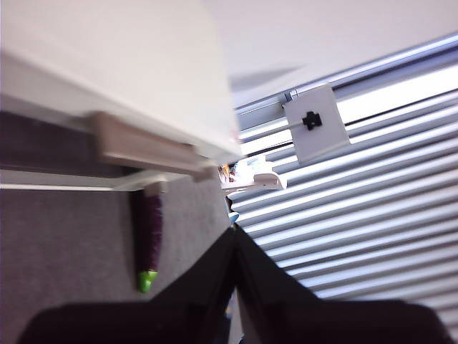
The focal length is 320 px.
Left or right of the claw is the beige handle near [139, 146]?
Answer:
Left, that's it.
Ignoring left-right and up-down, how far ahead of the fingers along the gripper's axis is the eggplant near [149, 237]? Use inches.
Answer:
12 in along the approach axis.
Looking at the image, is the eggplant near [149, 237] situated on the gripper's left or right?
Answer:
Left for the eggplant near [149, 237].
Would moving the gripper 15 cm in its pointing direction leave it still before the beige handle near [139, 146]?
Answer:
No
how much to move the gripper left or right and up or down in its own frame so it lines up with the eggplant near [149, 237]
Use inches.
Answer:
Move 5 in to the left and 7 in down.
